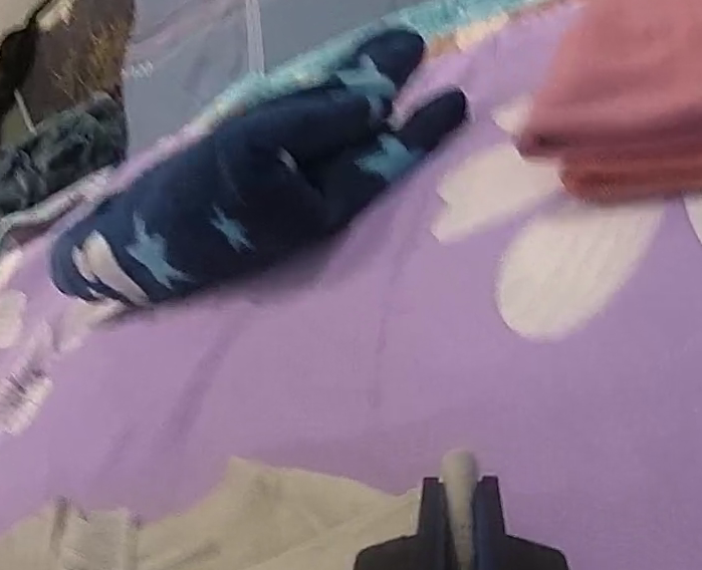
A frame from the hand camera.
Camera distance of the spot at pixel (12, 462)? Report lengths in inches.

16.5 inches.

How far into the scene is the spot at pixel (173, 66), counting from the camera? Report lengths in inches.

37.3 inches.

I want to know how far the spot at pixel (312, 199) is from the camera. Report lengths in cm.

32.4 centimetres.

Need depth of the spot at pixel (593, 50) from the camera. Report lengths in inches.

10.2 inches.

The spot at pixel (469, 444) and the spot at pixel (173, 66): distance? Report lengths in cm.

92.4 centimetres.

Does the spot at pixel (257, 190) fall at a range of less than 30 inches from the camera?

Yes.

